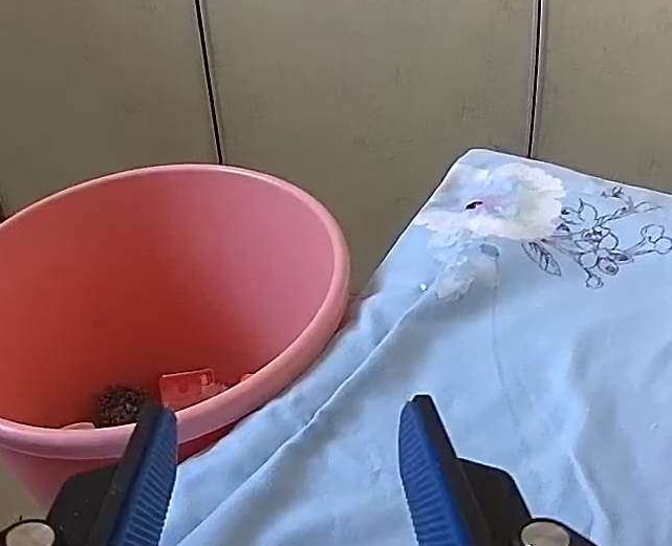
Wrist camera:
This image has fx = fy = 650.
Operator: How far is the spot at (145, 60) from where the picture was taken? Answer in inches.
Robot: Roughly 29.2 in from the viewpoint.
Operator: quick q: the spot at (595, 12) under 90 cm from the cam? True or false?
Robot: true
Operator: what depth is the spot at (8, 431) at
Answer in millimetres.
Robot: Roughly 225 mm.
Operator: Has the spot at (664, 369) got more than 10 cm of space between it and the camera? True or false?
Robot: true
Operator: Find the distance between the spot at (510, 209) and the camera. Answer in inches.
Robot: I'd say 13.5 in.
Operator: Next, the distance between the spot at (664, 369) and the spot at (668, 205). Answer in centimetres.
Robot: About 11.9 cm, straight-line.
